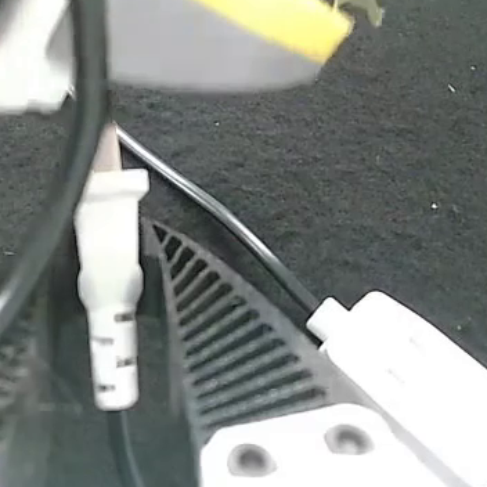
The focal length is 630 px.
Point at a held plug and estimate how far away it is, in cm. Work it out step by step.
Pixel: (108, 278)
Edge pixels: (79, 263), (140, 267)
Span in pixels = √((140 − 79)² + (267 − 263)²) = 61 px
True span ≈ 1.1 cm
Distance = focal length × true span ÷ span in pixels = 630 × 1.1 ÷ 61 = 11.4 cm
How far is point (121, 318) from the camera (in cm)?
11.9
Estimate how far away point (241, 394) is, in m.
0.087
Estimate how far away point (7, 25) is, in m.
0.073
